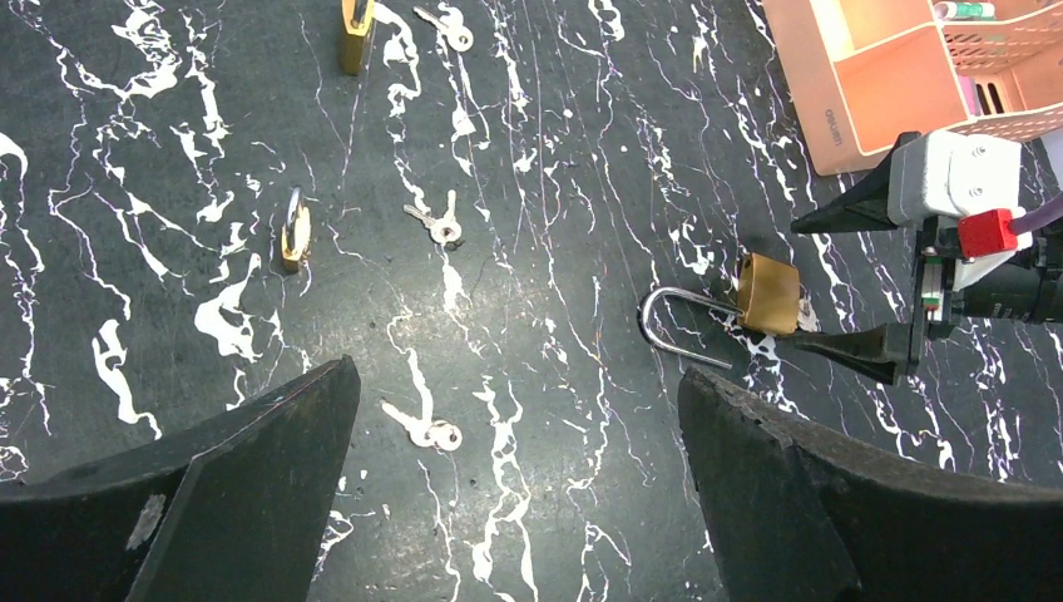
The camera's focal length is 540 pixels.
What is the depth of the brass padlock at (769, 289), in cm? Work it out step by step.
True size ≈ 5.5 cm
Edges: (765, 333), (773, 259)
Apparent size = sqrt((773 - 765)^2 + (333 - 259)^2) = 74 px
Distance from the camera = focal length * true size / apparent size = 540 * 5.5 / 74 = 40.1 cm
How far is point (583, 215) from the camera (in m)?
0.38
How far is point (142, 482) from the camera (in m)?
0.07
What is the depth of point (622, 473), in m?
0.35
